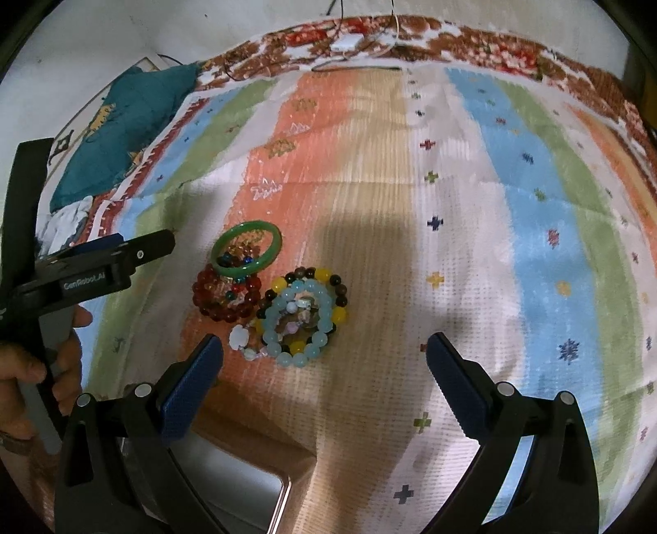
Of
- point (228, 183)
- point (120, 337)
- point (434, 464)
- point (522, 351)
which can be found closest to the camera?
point (434, 464)

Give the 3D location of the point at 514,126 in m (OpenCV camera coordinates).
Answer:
(0.298, -0.227, 0.270)

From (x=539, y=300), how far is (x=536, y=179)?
6.25 inches

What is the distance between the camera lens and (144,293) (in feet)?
0.83

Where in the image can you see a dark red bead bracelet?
[226, 298]

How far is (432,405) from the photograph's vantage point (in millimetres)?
150

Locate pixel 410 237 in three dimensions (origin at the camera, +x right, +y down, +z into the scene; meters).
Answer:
(0.075, -0.029, 0.222)

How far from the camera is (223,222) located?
281 mm

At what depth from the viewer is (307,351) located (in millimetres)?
182

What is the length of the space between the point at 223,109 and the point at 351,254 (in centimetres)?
49.2

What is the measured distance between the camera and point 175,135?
1.519ft

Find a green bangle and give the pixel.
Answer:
(247, 254)

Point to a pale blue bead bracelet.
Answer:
(302, 325)

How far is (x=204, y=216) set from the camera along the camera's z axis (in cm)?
29.3

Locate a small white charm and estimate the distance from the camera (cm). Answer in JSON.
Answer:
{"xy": [239, 338], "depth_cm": 20.3}

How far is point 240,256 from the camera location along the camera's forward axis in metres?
0.24

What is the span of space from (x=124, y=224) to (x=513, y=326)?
1.819ft

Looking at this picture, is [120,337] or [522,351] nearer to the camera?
[522,351]

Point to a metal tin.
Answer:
[230,485]

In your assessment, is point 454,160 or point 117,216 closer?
point 454,160

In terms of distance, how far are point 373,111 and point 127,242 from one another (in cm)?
36.8

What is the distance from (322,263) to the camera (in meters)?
0.23
